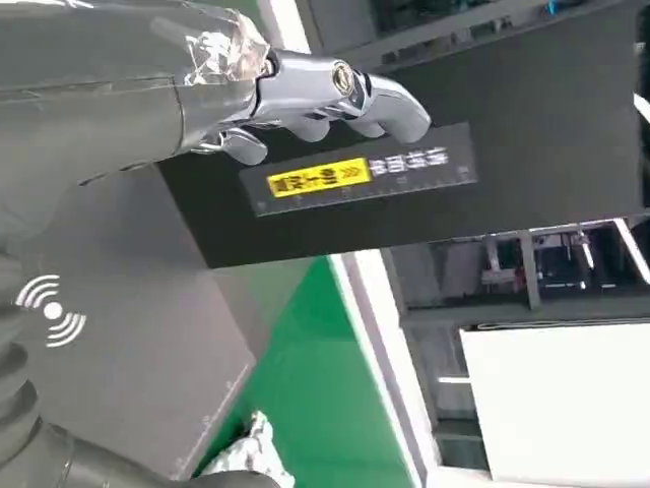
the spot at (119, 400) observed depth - 14.3 inches
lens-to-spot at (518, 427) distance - 113.5 inches
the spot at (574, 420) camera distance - 106.9 inches
